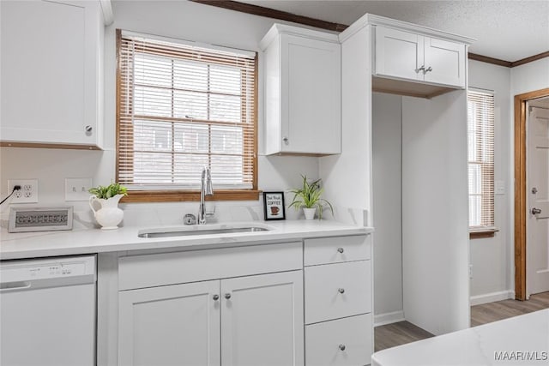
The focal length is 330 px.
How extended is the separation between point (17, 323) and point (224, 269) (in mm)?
867

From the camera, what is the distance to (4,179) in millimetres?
1830

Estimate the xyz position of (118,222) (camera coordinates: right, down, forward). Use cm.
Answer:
(-93, 23, 196)

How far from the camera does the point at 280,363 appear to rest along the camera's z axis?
5.90 ft

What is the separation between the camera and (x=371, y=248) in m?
2.05

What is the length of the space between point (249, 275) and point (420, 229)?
1643 mm

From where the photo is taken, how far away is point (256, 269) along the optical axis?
1744 mm

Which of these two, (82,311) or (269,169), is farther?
(269,169)

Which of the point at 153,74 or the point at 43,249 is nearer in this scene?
the point at 43,249

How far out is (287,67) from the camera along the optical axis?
86.7 inches

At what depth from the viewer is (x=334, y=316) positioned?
1938 millimetres

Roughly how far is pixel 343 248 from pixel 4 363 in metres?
1.66

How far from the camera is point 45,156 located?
1908 mm

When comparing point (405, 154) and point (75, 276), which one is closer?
point (75, 276)

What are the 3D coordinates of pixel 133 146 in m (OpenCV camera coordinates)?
(-0.92, -0.24, 2.13)

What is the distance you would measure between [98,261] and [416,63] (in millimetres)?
2222

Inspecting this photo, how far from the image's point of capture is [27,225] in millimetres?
1785

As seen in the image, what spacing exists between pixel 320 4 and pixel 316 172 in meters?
1.25

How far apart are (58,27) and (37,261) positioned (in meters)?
1.17

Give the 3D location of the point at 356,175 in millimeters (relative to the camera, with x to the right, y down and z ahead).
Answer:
(545, -51, 2189)

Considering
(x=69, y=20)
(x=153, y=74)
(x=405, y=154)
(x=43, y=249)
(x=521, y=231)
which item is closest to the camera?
(x=43, y=249)

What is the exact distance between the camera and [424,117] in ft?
8.66

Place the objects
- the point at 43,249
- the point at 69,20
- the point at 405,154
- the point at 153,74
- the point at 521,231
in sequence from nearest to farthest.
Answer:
the point at 43,249 < the point at 69,20 < the point at 153,74 < the point at 405,154 < the point at 521,231
